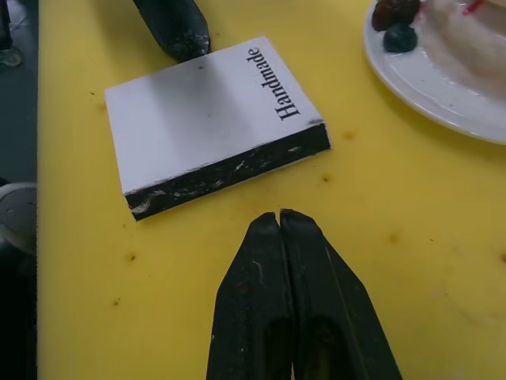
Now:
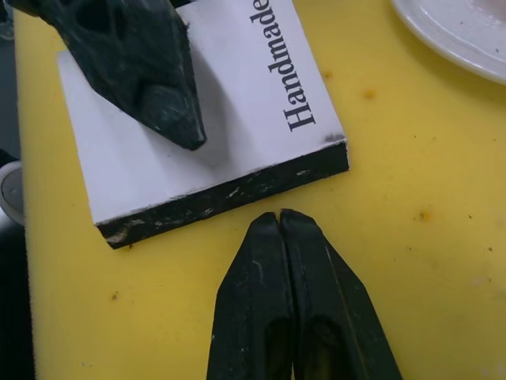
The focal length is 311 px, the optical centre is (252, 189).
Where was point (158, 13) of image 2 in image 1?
moved
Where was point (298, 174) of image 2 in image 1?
moved
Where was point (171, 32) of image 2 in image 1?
moved
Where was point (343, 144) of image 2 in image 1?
moved
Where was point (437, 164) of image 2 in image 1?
[404, 197]
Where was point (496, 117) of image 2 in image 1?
[453, 159]
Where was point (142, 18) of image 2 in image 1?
moved
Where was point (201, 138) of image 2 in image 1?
moved
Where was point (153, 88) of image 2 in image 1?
moved
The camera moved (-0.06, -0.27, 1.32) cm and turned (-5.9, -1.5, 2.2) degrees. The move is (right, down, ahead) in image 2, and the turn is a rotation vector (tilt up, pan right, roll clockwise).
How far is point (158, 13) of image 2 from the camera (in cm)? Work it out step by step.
Same point in image 1: it moved, so can't triangulate
Depth ~ 7.4 cm
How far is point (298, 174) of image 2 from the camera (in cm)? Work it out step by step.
Same point in image 1: it moved, so can't triangulate
Depth ~ 10.1 cm
